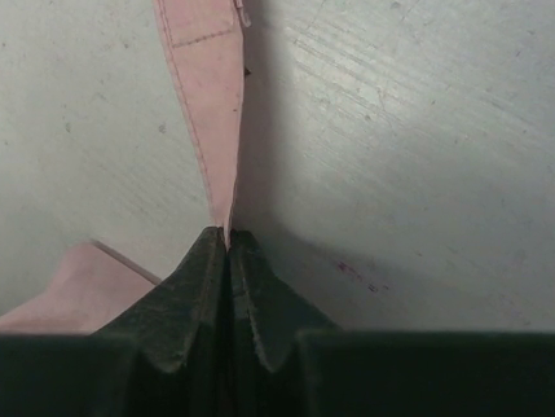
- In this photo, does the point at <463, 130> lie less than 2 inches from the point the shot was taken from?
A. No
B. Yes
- A
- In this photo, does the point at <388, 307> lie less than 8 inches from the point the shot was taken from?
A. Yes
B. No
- A
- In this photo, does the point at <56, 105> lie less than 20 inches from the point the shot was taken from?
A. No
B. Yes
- B
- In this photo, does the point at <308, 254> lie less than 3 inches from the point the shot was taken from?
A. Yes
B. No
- B
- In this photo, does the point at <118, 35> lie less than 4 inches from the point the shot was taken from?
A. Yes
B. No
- B
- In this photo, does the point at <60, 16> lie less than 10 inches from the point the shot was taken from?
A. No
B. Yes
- B
